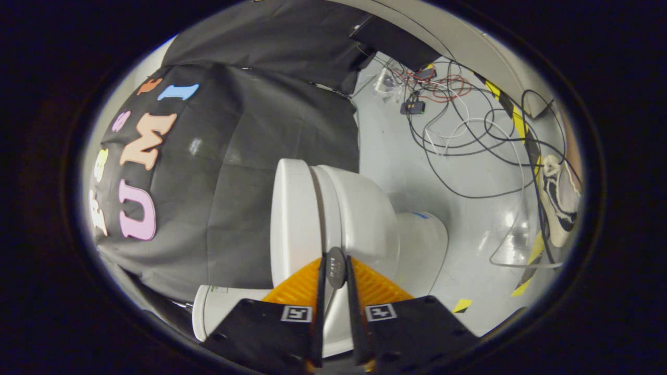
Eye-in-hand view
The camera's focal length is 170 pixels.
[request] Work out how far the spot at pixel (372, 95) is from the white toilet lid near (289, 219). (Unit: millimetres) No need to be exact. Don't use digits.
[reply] nine hundred ninety-three millimetres
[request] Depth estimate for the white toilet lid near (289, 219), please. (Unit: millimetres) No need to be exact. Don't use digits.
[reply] one hundred forty-six millimetres
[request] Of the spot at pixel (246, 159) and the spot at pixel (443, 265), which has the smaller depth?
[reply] the spot at pixel (443, 265)
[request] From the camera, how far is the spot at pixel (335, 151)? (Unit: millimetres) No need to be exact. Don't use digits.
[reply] eight hundred eighty-two millimetres
